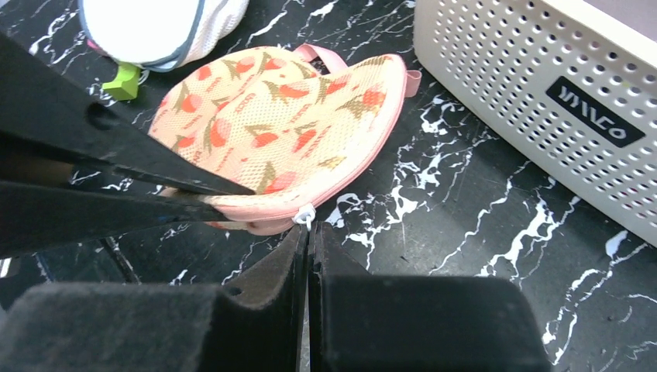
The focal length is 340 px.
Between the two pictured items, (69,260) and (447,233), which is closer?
(447,233)

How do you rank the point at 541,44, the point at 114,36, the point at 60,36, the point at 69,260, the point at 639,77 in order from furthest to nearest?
the point at 60,36
the point at 114,36
the point at 69,260
the point at 541,44
the point at 639,77

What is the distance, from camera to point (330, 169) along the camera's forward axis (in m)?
0.145

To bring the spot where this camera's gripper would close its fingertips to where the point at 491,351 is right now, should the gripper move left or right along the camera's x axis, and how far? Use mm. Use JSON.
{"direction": "right", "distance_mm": 23}

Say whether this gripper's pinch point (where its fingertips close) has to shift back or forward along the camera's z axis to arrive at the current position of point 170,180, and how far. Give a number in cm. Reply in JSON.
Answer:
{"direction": "back", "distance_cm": 2.5}

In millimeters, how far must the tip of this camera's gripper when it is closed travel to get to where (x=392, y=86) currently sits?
82

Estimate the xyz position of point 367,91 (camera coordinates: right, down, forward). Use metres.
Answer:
(0.020, -0.051, 0.175)

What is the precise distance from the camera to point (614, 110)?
191mm

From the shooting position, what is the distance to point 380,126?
0.508ft

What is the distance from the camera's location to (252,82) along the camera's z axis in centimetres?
21.3

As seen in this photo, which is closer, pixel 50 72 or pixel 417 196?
pixel 50 72

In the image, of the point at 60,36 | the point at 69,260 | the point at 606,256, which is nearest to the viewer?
the point at 606,256

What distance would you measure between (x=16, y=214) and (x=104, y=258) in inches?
12.42

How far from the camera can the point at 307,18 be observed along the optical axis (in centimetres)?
38.7

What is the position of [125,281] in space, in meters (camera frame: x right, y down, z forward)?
(-0.205, 0.093, 0.337)

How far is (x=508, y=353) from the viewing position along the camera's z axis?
3.0 cm

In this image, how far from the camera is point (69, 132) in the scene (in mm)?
90

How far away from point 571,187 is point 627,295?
9.3 cm

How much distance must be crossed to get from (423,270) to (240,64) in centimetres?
21.9

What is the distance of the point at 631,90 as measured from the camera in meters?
0.177

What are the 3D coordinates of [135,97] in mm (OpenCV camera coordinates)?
(-228, -109, 394)

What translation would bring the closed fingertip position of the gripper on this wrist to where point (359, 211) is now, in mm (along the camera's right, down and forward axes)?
(37, 4, 166)

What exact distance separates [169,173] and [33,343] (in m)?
0.100

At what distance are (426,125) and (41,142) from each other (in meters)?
0.300

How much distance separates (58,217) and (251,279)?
2.28 inches

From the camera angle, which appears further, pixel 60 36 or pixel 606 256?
pixel 60 36

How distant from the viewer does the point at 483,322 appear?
31mm
